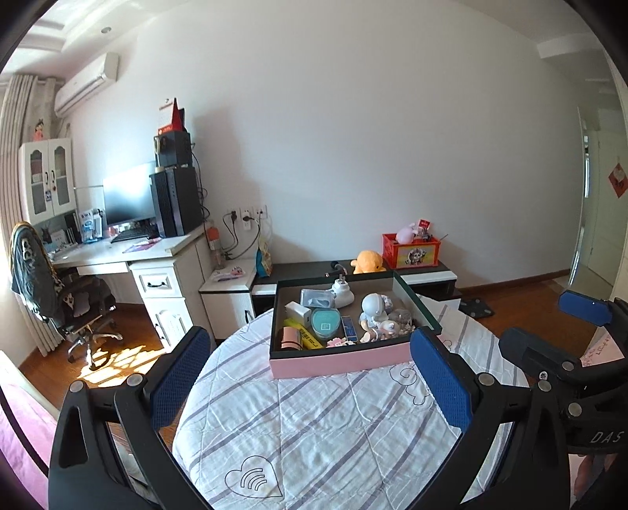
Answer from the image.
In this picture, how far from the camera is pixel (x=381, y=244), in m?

1.55 metres.

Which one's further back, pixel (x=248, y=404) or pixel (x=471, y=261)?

Pixel (x=471, y=261).

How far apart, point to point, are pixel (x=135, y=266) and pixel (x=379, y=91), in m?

1.73 metres.

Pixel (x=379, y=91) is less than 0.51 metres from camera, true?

No.

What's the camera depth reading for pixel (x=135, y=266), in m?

1.00 metres.

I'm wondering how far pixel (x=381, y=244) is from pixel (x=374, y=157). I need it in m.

0.57 metres.

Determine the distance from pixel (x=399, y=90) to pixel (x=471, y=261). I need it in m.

1.37 metres.

